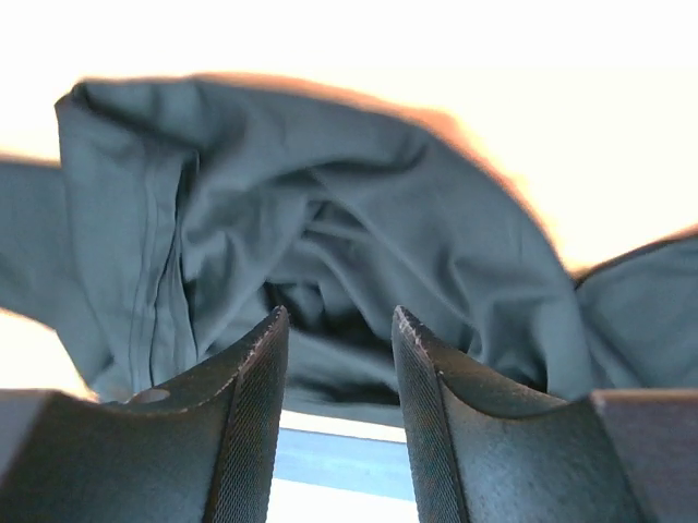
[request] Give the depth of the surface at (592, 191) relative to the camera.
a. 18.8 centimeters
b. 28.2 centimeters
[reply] a
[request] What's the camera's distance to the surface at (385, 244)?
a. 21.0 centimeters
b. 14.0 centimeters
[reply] a
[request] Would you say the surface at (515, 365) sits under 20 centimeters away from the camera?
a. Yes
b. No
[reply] b
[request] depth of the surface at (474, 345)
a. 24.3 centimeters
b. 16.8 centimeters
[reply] a
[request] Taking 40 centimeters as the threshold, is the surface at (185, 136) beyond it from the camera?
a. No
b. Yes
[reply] a
